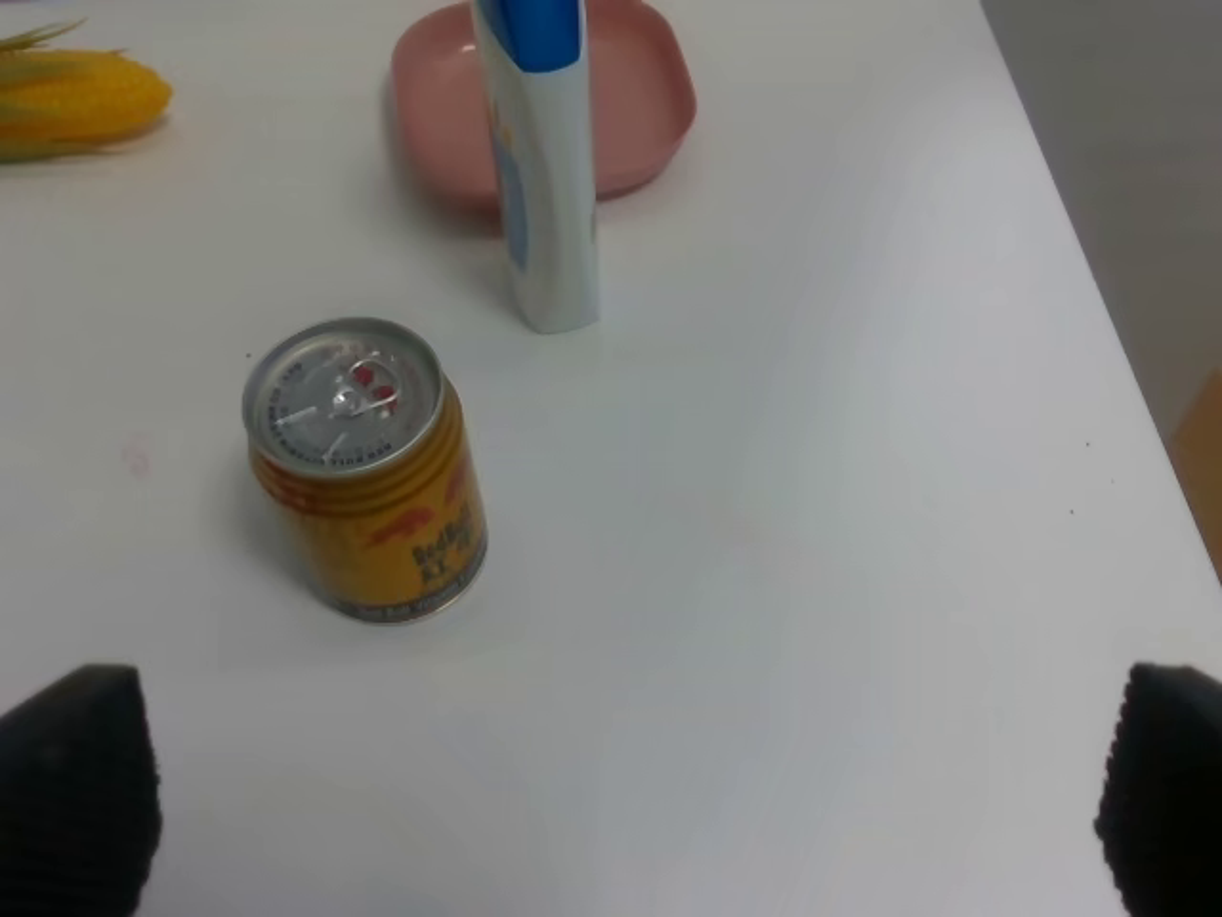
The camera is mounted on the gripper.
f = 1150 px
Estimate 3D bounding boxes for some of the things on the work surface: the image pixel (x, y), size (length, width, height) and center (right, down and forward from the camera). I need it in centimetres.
gold beverage can: [356, 426]; [6.2, 6.0, 8.6]; [-7.6, 0.9, 37.4] cm

